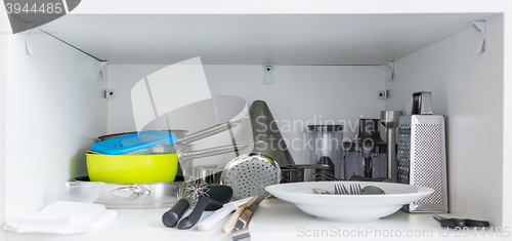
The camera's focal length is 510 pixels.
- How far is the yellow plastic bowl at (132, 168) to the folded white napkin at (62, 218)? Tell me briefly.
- Best guess: 20.9 centimeters.
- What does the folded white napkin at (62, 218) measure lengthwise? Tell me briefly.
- Around 17.9 centimeters, longest side.
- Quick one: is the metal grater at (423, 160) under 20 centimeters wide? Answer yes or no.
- Yes
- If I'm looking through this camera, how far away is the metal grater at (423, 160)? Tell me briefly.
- Close to 94.8 centimeters.
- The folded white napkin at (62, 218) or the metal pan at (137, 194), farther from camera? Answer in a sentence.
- The metal pan is the farther one.
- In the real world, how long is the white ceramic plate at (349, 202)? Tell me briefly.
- 26.5 centimeters.
